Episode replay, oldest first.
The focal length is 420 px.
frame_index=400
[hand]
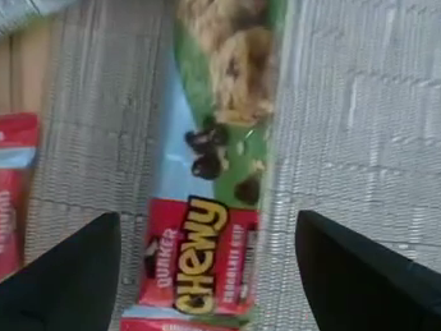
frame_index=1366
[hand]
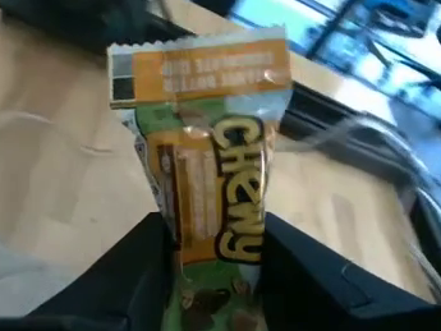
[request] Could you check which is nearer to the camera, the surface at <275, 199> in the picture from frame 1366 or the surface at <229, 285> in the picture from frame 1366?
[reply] the surface at <229, 285> in the picture from frame 1366
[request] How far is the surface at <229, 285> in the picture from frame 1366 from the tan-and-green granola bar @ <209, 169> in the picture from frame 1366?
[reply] around 2.6 centimeters
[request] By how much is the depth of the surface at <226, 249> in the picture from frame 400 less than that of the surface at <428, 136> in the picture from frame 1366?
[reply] 274.9 centimeters
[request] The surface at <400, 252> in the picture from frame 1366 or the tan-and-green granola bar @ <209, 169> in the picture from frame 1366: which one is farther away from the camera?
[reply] the surface at <400, 252> in the picture from frame 1366
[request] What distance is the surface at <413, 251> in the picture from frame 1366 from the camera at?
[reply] around 40.1 centimeters
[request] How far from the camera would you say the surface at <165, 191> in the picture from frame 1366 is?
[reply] around 8.8 centimeters
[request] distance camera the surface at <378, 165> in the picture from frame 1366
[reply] around 45.7 centimeters
